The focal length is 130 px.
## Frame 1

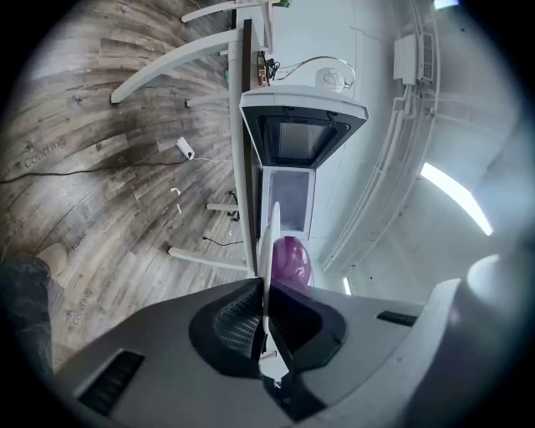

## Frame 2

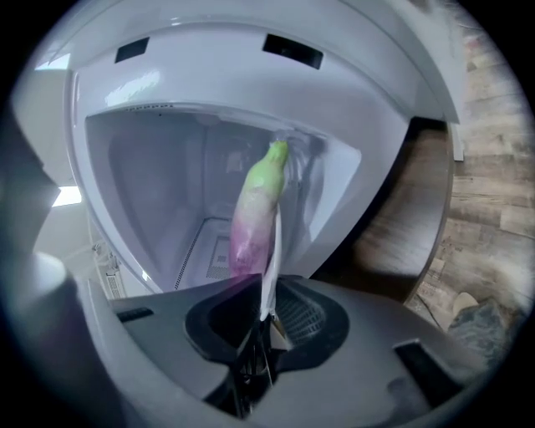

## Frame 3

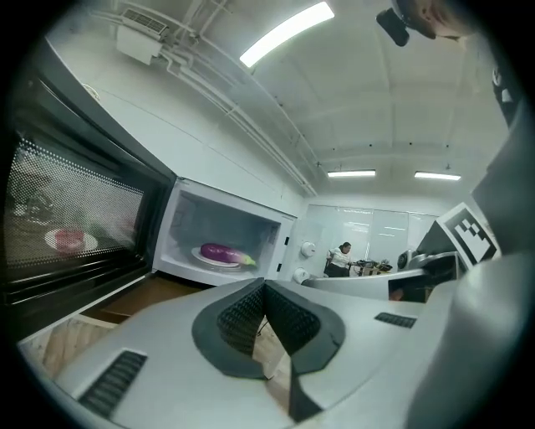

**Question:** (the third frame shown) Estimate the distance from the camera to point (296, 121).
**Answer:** about 8.9 feet

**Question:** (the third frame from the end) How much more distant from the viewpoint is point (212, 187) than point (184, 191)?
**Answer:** about 1.7 feet

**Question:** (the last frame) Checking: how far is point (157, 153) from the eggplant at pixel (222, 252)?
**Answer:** about 7.3 feet

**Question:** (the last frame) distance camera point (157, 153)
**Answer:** about 4.9 feet

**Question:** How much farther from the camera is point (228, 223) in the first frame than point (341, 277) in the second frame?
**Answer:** 6.8 feet

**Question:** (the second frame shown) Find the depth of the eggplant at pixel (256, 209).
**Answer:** about 0.4 feet

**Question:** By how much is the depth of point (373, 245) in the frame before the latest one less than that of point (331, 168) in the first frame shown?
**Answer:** 7.5 feet

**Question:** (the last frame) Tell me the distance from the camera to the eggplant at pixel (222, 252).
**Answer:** about 1.1 feet

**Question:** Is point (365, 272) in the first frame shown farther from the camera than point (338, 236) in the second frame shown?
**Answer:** yes

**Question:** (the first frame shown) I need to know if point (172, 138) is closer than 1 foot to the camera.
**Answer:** no

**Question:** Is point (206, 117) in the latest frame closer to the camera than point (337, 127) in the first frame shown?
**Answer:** no

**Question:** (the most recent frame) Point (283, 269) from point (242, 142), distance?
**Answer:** about 9.5 feet

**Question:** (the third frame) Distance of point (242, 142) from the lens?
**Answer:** about 8.4 feet

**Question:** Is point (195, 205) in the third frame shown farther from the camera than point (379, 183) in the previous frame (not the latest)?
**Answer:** yes

